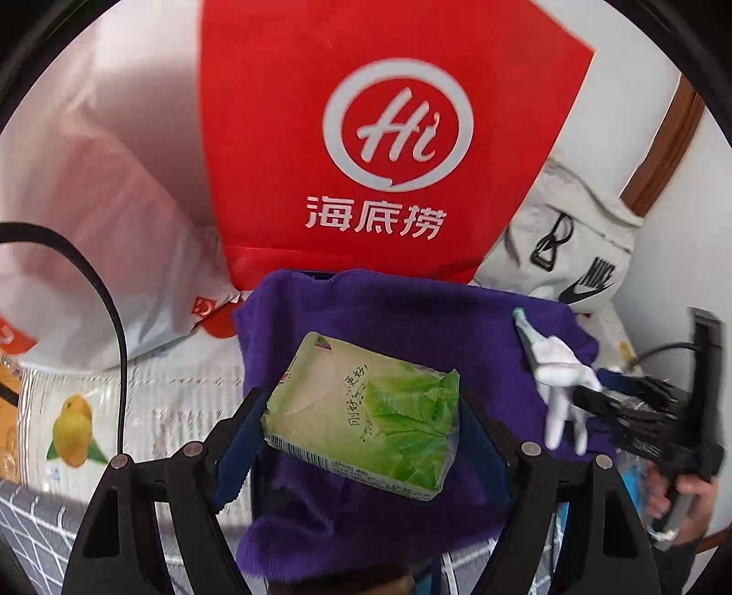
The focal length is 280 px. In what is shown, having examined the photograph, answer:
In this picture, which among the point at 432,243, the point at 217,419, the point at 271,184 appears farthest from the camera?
the point at 432,243

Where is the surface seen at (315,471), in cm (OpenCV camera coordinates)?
(-2.7, 9.0, 14.7)

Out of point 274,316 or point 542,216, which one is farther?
point 542,216

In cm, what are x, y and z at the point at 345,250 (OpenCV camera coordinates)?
(-1.2, -5.1, 20.7)

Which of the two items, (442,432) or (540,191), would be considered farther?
(540,191)

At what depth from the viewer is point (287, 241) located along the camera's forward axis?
0.641ft

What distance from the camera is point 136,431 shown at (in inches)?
5.86

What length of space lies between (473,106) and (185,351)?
26.2 cm

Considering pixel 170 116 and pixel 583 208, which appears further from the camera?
pixel 583 208

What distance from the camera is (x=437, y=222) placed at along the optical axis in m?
0.188

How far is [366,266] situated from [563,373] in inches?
7.58

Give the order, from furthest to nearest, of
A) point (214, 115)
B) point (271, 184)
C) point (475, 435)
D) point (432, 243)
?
point (432, 243) → point (271, 184) → point (214, 115) → point (475, 435)

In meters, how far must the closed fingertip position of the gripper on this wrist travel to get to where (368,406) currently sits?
0.026

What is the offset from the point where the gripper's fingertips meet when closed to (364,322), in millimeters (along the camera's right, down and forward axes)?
(3, -31, 104)

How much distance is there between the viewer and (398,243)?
0.672 feet

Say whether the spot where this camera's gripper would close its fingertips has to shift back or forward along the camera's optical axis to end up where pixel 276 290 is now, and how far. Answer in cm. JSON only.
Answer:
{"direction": "forward", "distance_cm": 7.0}

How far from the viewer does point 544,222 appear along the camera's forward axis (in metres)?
0.226

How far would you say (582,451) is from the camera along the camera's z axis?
0.606 ft

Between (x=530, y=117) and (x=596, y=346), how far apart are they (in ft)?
0.849

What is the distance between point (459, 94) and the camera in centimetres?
10.8

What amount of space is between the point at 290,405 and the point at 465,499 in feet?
0.520

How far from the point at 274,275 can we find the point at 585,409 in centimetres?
28.1

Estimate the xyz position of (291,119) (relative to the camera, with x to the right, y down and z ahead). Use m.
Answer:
(-0.036, -0.104, 0.117)

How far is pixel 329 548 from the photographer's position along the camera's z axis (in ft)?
0.383

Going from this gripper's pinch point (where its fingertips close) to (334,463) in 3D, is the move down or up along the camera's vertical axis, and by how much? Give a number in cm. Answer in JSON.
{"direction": "down", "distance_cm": 2.1}

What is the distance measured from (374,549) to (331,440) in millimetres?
90

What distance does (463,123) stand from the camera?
0.123 m
